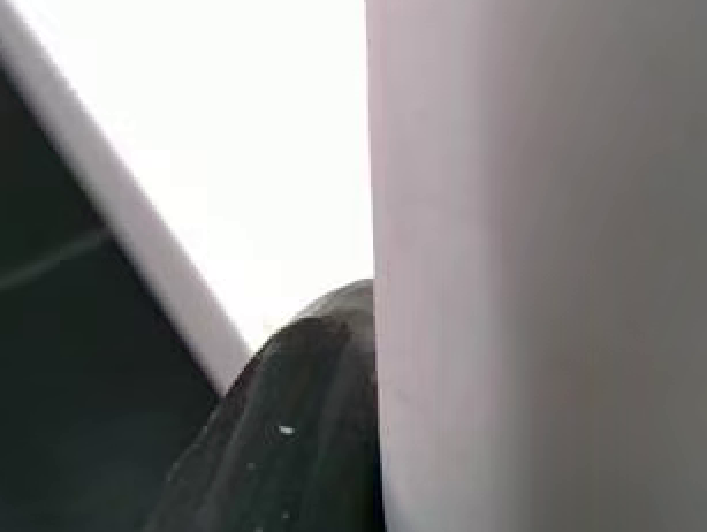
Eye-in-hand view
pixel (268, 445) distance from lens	0.063 metres.
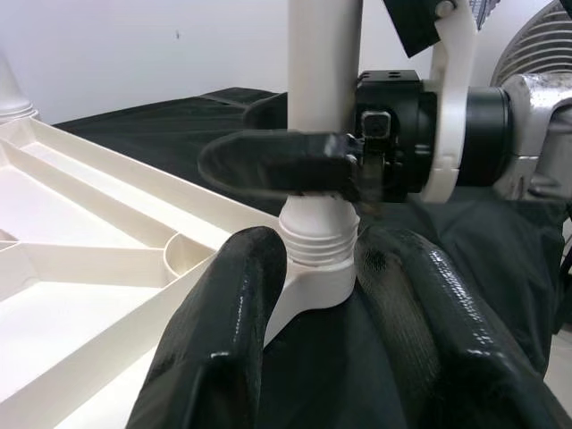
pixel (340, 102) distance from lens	0.166 metres.
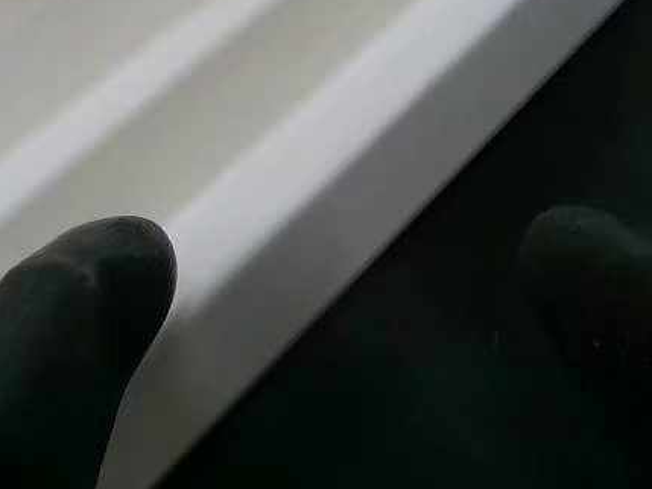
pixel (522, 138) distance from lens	0.149 metres.
